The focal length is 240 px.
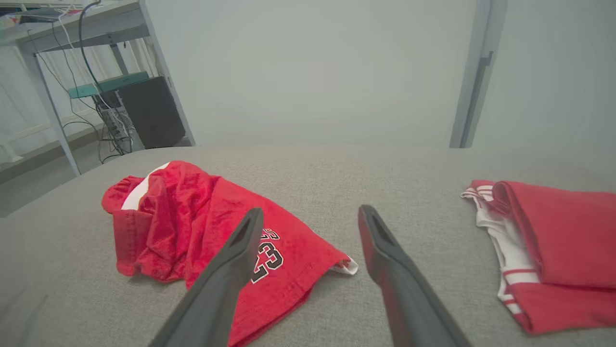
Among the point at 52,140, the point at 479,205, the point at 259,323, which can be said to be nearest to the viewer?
the point at 259,323

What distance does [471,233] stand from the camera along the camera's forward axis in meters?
0.254

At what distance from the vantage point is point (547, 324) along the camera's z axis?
0.165 m

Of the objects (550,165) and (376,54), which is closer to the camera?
(550,165)

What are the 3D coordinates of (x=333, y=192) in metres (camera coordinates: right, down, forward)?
(0.037, -0.002, 0.341)

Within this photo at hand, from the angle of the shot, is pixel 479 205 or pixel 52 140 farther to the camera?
pixel 52 140

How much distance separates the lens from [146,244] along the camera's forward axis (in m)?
0.242

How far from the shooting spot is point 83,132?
1.667m

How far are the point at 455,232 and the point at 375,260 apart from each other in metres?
0.223

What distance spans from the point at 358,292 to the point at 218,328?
0.576 ft

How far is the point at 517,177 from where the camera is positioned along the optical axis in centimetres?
34.1

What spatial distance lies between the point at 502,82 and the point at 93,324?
929 millimetres

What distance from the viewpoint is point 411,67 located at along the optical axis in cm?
64.9

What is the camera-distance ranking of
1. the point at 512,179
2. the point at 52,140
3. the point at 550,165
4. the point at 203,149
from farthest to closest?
the point at 52,140 → the point at 203,149 → the point at 550,165 → the point at 512,179

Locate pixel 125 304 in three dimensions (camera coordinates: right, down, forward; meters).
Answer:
(-0.187, 0.114, 0.238)

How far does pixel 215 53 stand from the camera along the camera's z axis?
2.540 feet

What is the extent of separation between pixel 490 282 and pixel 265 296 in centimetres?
20.2

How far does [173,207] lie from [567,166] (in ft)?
1.939

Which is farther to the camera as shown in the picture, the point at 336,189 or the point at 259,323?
the point at 336,189

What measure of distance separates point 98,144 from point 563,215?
7.393 ft

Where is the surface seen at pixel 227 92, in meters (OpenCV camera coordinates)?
(-0.285, -0.358, 0.842)

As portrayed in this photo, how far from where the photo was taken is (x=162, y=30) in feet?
2.541

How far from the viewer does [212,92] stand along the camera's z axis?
2.810 feet
